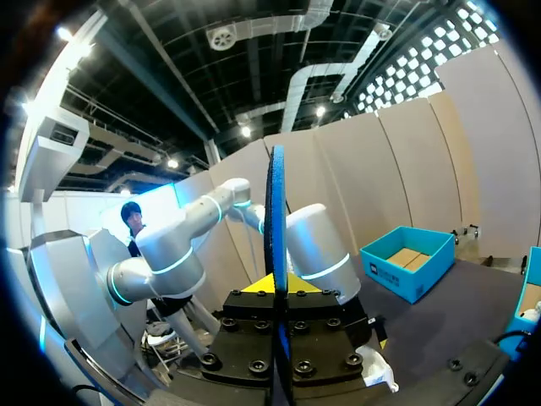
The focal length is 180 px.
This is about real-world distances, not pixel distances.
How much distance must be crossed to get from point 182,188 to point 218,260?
994 millimetres

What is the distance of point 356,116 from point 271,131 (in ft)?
17.42

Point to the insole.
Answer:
[275,255]

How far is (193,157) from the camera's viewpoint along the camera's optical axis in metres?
6.18

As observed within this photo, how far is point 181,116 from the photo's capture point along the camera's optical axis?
4025 millimetres

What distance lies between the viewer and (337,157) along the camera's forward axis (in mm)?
1889

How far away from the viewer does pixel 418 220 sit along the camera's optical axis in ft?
5.65

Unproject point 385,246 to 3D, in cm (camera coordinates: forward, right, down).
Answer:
(80.8, 54.3, 20.2)

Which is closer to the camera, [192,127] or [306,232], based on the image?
[306,232]

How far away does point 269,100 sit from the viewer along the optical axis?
16.786 ft

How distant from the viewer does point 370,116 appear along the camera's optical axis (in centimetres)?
171.9

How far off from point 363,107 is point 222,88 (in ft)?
16.01

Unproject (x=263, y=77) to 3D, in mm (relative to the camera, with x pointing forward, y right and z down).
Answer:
(4176, -560, -3825)

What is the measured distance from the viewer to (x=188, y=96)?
12.364 ft

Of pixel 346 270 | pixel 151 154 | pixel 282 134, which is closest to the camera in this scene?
pixel 346 270

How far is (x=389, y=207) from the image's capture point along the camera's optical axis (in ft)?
6.03

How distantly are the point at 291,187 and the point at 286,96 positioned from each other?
452.2 centimetres

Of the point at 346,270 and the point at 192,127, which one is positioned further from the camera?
the point at 192,127
